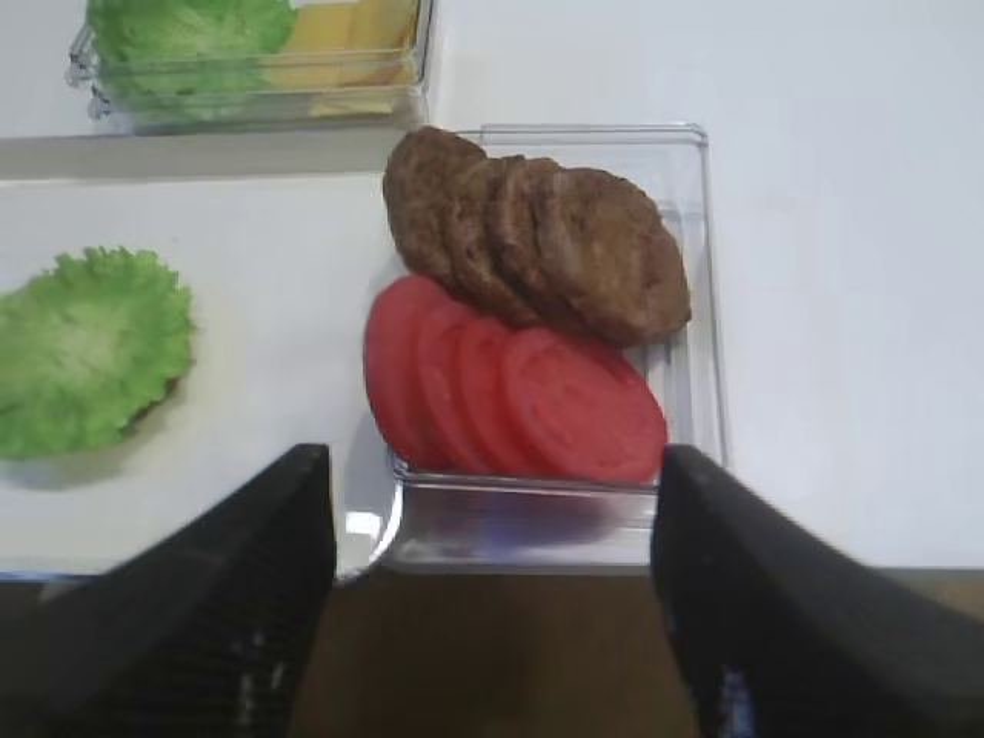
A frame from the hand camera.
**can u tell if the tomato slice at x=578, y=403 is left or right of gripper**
Right.

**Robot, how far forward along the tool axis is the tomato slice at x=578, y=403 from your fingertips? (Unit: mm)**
183mm.

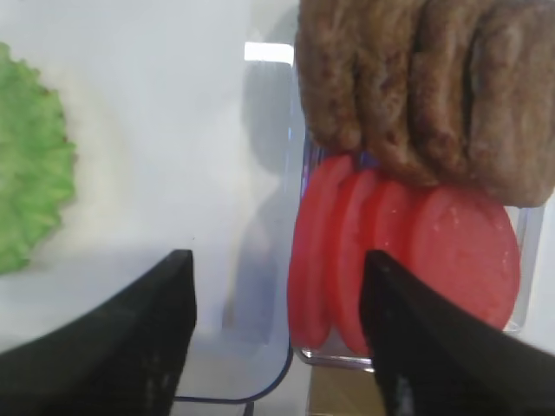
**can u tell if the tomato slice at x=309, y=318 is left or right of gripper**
Right.

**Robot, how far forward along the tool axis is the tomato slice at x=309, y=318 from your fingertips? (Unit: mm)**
25mm.

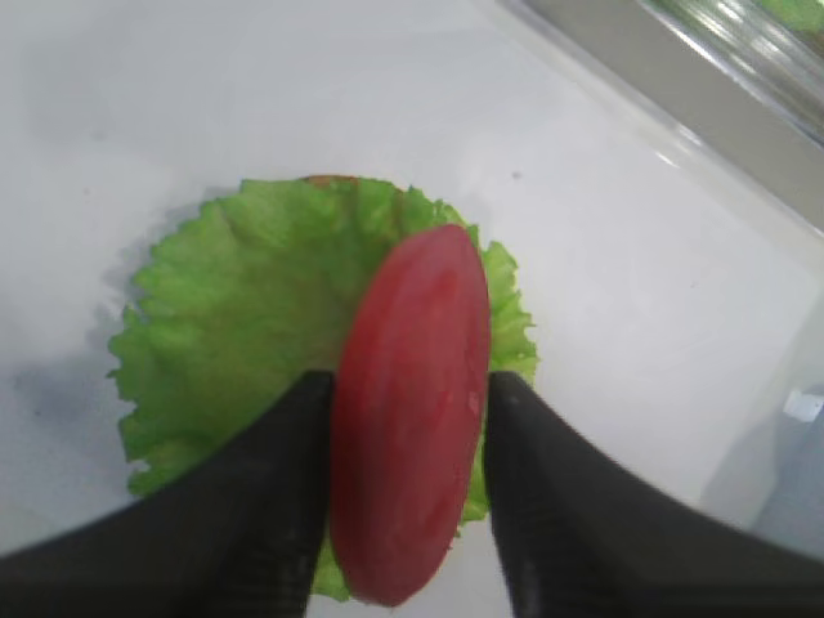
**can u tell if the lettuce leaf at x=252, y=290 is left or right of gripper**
Left.

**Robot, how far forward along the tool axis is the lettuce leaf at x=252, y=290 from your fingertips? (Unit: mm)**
55mm.

